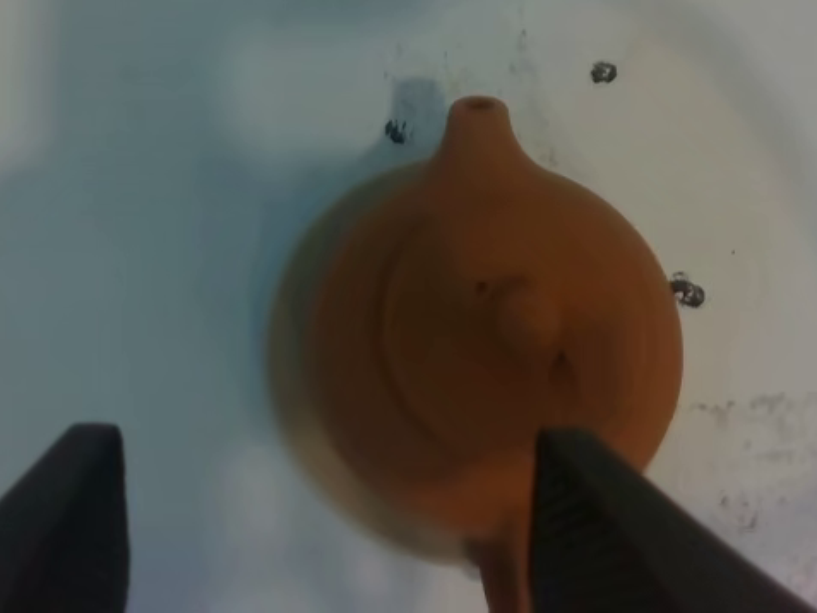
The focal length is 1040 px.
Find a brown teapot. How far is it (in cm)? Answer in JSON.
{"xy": [497, 309], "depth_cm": 21.7}
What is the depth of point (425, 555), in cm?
27.1
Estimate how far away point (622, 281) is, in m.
0.228
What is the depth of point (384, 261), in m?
0.231
